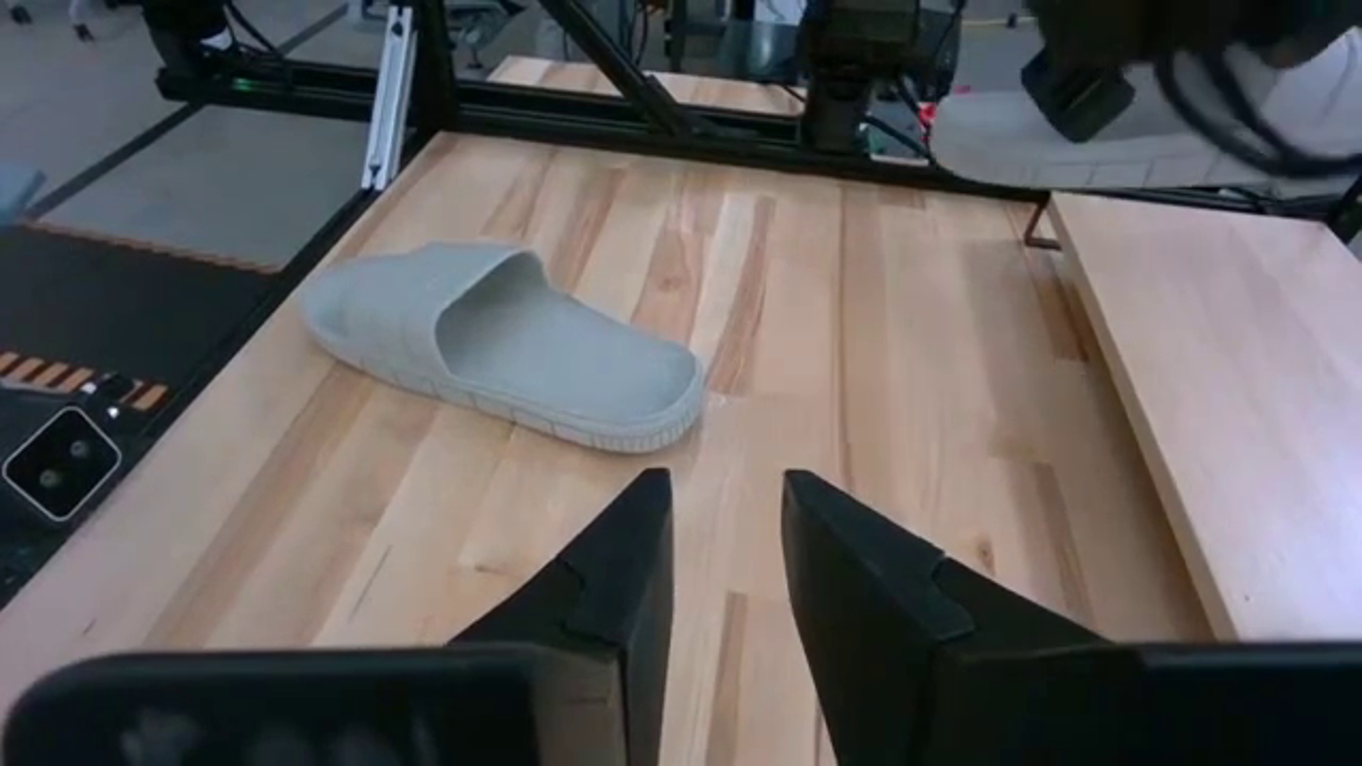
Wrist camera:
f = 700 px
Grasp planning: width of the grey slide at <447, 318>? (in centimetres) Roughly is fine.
10 cm.

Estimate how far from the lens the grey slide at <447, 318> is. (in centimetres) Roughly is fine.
39 cm.

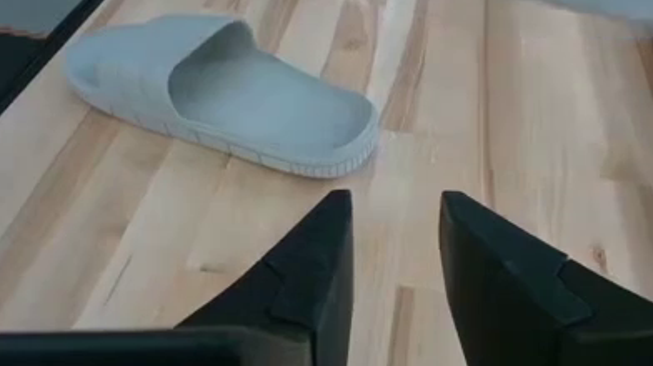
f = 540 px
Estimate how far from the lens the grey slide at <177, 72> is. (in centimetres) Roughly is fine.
39 cm.

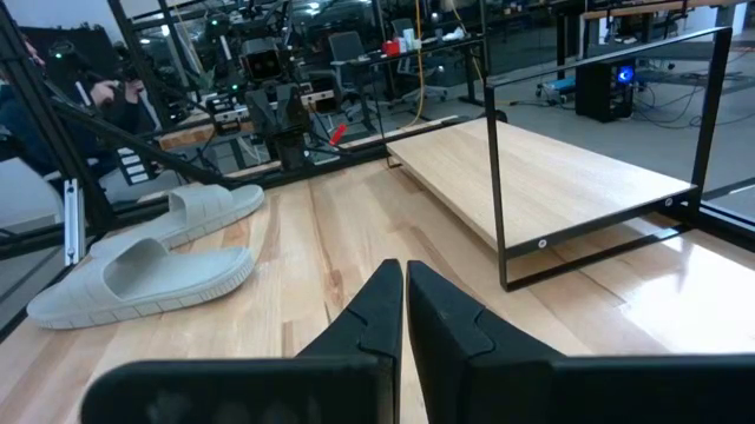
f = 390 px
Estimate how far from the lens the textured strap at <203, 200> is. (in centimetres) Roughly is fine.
58 cm.

